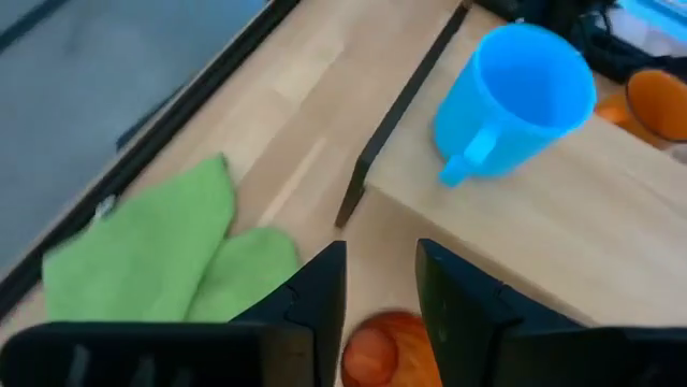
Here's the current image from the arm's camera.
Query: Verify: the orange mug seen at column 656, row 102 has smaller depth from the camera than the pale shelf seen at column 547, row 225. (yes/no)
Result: No
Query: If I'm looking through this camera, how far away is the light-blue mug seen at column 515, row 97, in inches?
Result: 11.3
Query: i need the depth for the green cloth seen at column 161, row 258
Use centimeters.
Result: 36.4
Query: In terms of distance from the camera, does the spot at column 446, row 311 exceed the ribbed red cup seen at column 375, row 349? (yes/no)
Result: No
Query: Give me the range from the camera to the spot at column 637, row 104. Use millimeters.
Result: 498
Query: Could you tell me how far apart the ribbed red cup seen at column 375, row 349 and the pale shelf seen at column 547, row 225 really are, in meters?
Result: 0.216
